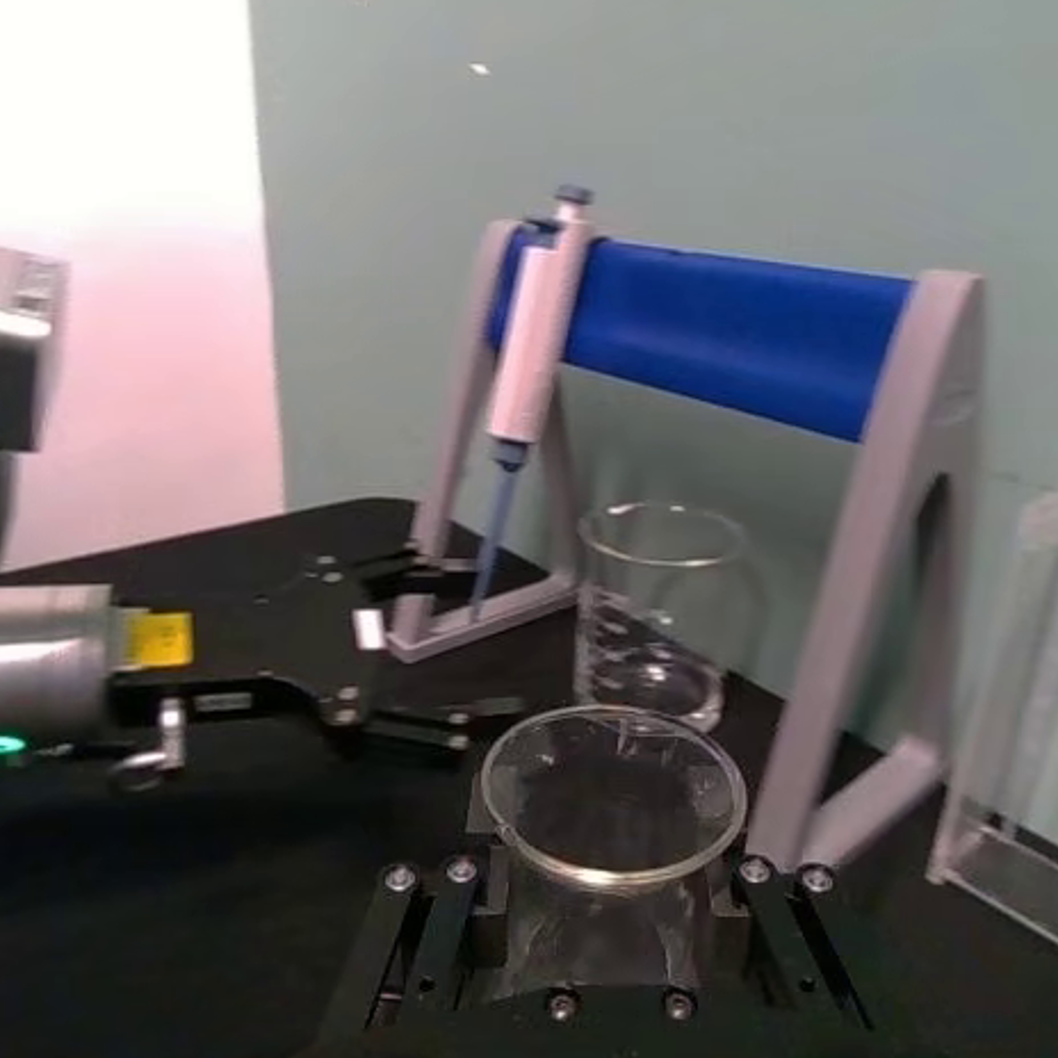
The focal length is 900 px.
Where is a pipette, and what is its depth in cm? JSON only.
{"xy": [548, 277], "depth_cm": 47.0}
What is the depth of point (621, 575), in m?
0.468
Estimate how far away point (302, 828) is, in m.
0.431
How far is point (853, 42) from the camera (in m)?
0.441
